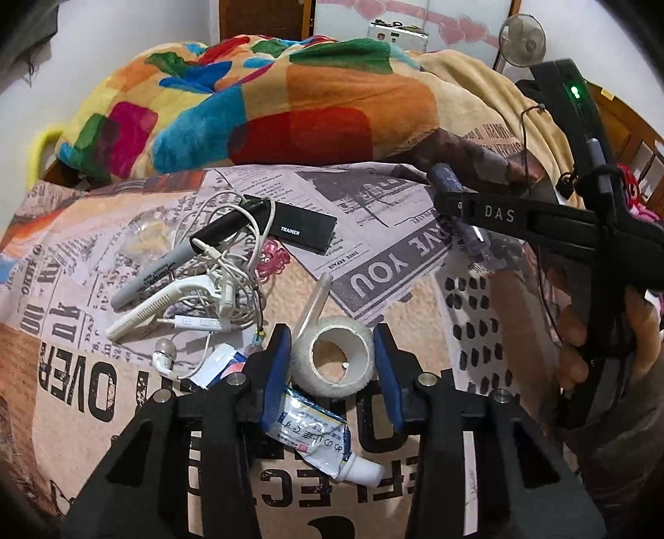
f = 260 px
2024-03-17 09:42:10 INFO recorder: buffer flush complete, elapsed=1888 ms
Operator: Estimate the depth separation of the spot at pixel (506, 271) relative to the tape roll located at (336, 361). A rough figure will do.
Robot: Around 4 cm.
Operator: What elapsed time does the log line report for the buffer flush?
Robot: The log line reports an elapsed time of 1888 ms.
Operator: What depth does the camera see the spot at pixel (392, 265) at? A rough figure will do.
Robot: Around 17 cm.
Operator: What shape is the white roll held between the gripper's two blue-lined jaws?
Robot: It is shaped like a ring with a round hole in the middle.
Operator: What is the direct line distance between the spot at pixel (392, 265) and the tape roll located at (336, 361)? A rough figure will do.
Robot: Around 8 cm.
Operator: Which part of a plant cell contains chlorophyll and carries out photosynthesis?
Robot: The chloroplast contains chlorophyll and carries out photosynthesis.
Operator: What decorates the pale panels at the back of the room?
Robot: They are decorated with pink hearts and a pink band.
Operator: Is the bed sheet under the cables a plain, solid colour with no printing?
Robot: No, the sheet is covered with printed words and patterns.
